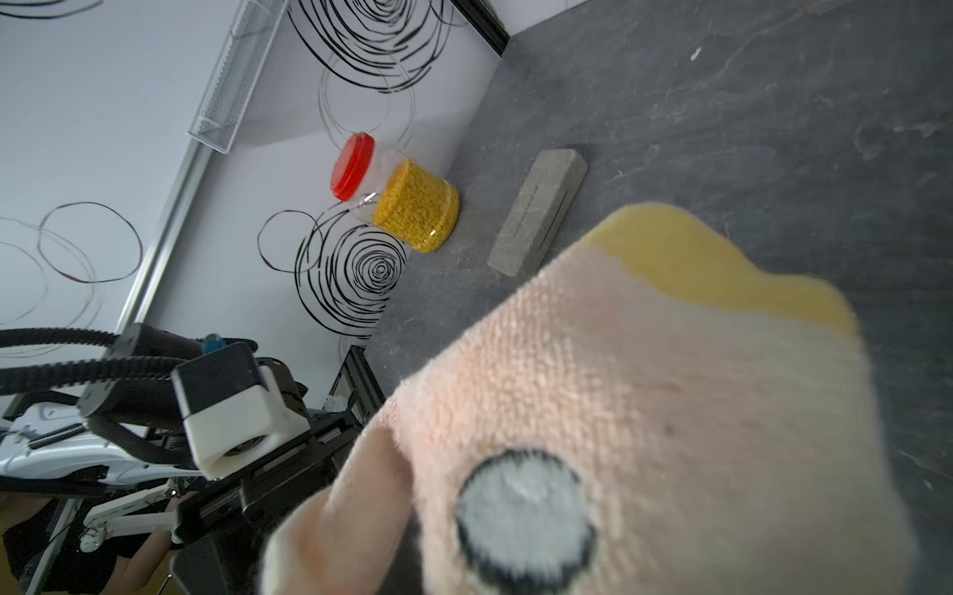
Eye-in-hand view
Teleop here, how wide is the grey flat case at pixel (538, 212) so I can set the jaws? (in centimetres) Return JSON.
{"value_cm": 6.9}
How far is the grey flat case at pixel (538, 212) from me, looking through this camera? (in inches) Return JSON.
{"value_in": 16.0}
